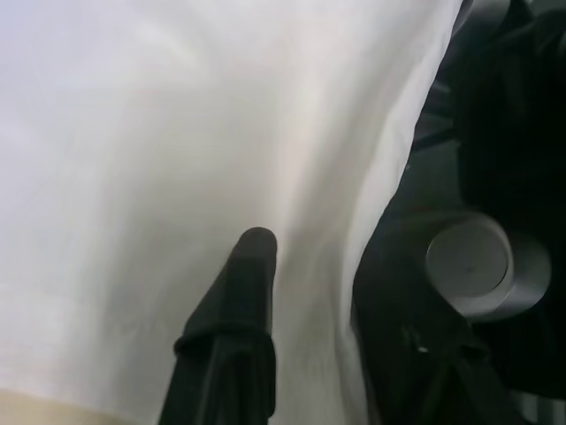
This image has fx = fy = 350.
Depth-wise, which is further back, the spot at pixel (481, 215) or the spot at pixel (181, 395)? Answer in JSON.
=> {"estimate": "spot at pixel (481, 215)"}
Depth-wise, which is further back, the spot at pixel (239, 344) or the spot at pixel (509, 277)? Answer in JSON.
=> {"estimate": "spot at pixel (509, 277)"}
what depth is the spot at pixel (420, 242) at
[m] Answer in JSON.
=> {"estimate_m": 0.335}
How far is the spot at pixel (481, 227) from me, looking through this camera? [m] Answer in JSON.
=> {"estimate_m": 0.324}
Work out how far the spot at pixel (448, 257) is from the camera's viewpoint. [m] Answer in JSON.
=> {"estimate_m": 0.327}
